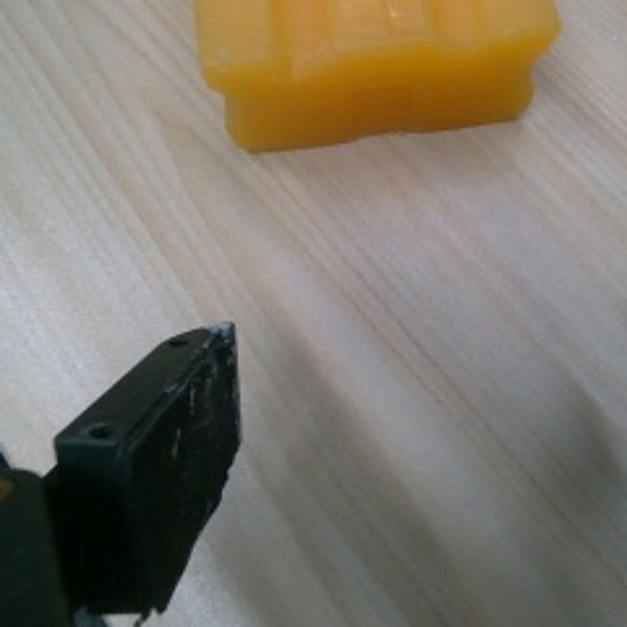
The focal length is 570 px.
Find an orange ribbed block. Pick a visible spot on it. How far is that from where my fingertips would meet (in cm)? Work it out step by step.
Where the fingertips would meet: at (441, 346), depth ≈ 11.2 cm
Orange ribbed block: at (333, 71), depth ≈ 11.1 cm
Ahead = object depth - fingertip depth = 11.1 - 11.2 = -0.1 cm
Right of the fingertips ≈ -2.1 cm
Down from the fingertips ≈ -5.4 cm
Distance = sqrt(ahead^2 + right^2 + down^2) = sqrt((-0.1)^2 + (-2.1)^2 + (-5.4)^2) = 5.8 cm
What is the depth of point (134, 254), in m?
0.129
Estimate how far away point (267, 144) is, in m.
0.132
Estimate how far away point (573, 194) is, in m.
0.136
